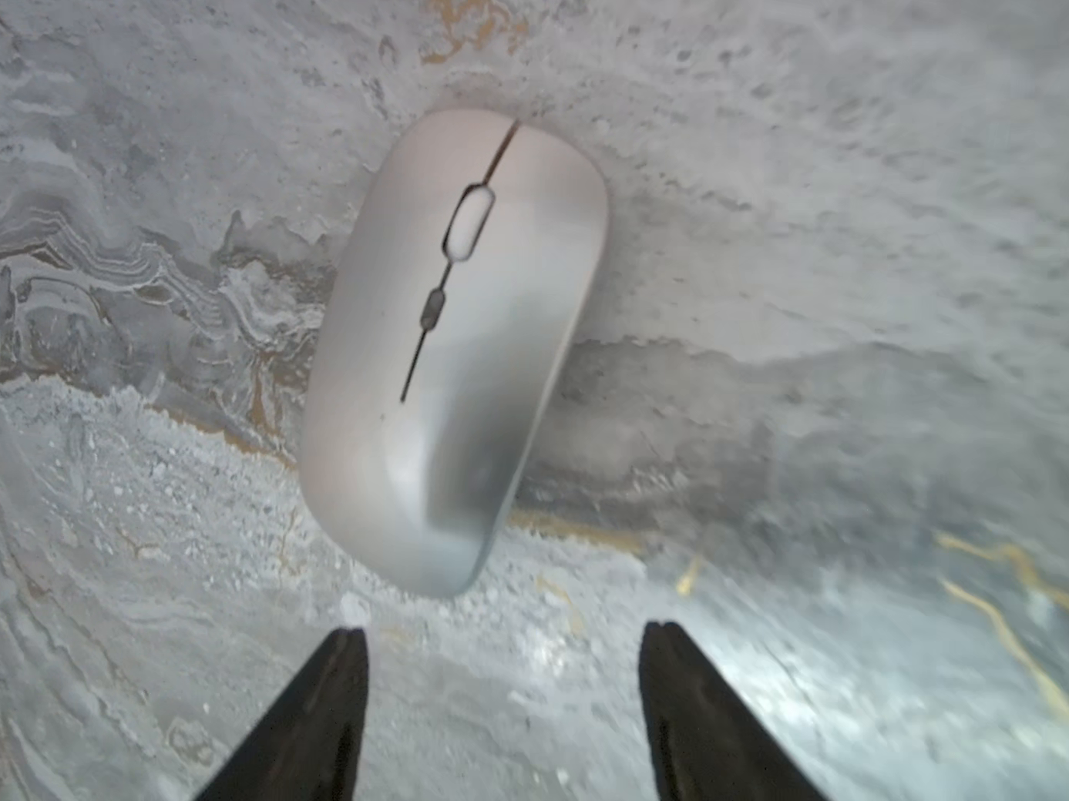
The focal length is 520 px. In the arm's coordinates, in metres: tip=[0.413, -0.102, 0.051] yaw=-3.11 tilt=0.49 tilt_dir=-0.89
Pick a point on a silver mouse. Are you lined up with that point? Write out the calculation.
Silver mouse: at (473, 250)
Spot straight below the gripper: (549, 551)
Error right in the image ≈ -0.010 m
Error up in the image ≈ 0.068 m
Image right, in the arm's axes = (cos(yaw), sin(yaw)) = (cos(-3.11), sin(-3.11)) = (-1.000, -0.032)
Image up, in the arm's axes = (-sin(yaw), cos(yaw)) = (0.032, -1.000)
Move = error right × image right + error up × image up = -0.010 × (-1.000, -0.032) + 0.068 × (0.032, -1.000) = (0.012, -0.068) m
New position = tip + move = (0.413, -0.102) + (0.012, -0.068) = (0.425, -0.170) m
Distance to move = √(0.012² + (-0.068)²) = 0.069 m
Lined up (within 0.02 m)? 0.069 ≥ 0.02, so no
